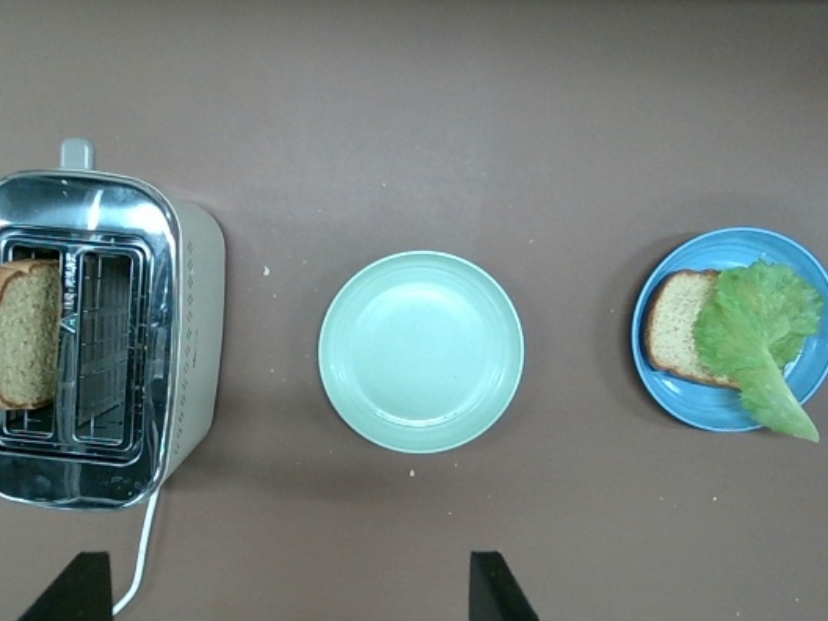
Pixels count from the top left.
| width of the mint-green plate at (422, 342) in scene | 19.8 cm |
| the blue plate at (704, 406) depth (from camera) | 59.9 cm |
